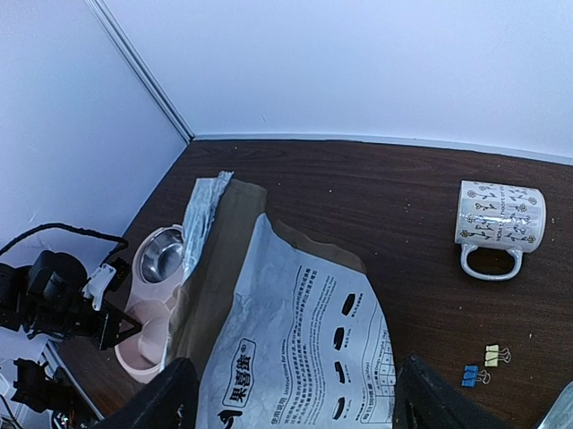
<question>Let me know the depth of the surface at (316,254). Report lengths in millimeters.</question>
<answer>215</answer>
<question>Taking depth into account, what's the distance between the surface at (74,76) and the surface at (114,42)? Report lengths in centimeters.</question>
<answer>14.7</answer>
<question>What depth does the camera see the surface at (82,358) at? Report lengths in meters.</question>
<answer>0.498</answer>
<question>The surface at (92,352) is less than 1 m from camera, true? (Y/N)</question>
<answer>Y</answer>
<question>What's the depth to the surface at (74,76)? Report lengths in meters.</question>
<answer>0.562</answer>
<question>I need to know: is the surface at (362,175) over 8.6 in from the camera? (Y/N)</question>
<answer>Y</answer>
